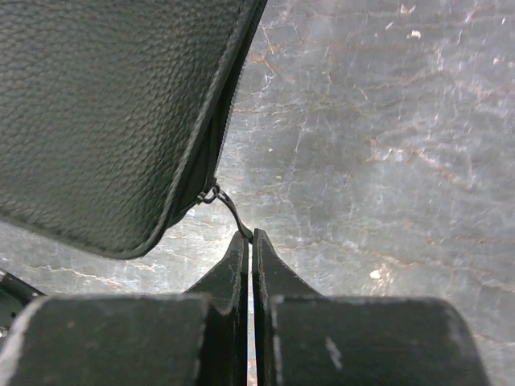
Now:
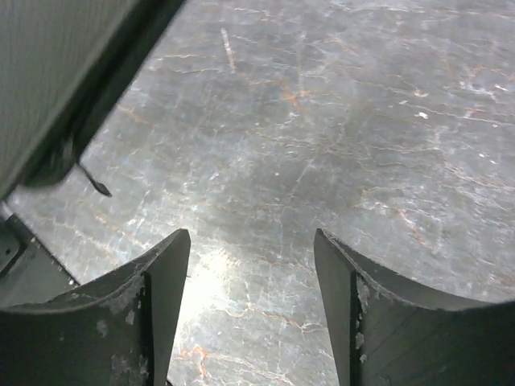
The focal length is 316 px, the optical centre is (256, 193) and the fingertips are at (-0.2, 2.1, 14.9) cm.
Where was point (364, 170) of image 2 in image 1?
[365, 118]
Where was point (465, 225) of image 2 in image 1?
[497, 146]
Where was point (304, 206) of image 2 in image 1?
[311, 176]
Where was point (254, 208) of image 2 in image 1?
[257, 194]
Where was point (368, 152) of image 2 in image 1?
[365, 95]
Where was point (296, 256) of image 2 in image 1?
[317, 233]
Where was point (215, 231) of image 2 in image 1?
[222, 231]
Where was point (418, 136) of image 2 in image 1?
[416, 60]
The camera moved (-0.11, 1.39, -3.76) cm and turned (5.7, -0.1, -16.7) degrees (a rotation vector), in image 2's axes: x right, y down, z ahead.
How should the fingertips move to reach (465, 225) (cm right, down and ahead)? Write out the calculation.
Match in image 1: (497, 146)
Lens distortion: small
With the camera's turn undone = (497, 146) rotated by (-5.7, 0.1, 16.7) degrees = (497, 248)
Disparity in x = 497 − 465 = 32 px
Pixels from centre = 497 − 256 = 241 px
Depth = (focal length × move right − pixels from centre × move ahead) ÷ disparity = (316 × (-0.11) − 241 × (-3.76)) ÷ 32 = (-34.76 − (-906.16)) ÷ 32 = 871.4 ÷ 32 = 27.2 cm
Right of the camera ≈ 18.3 cm
Down from the camera ≈ 2.8 cm
Offset = (right, down, depth) − fingertips = (18.3, 2.8, 27.2) − (-0.2, 2.1, 14.9) = (18.5, 0.7, 12.3) cm
If I closed now, would that point be between the fingertips? no
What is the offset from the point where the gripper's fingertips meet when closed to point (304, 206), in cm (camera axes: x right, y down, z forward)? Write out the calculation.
Match in image 1: (311, 176)
Lens distortion: small
With the camera's turn undone = (311, 176) rotated by (-5.7, 0.1, 16.7) degrees = (310, 224)
Disparity in y = 224 − 206 = 18 px
Pixels from centre = 224 − 193 = 31 px
Depth = (focal length × move down − pixels from centre × move ahead) ÷ disparity = (316 × 1.39 − 31 × (-3.76)) ÷ 18 = (439.24 − (-116.56)) ÷ 18 = 555.8 ÷ 18 = 30.9 cm
Right of the camera = (x − centre x) × depth ÷ focal length = (304 − 256) × 30.9 ÷ 316 = 4.7 cm
Down from the camera = (y − centre y) × depth ÷ focal length = (206 − 193) × 30.9 ÷ 316 = 1.3 cm
Offset = (right, down, depth) − fingertips = (4.7, 1.3, 30.9) − (-0.2, 2.1, 14.9) = (4.9, -0.8, 16.0) cm
If I closed now, would that point be between the fingertips? no
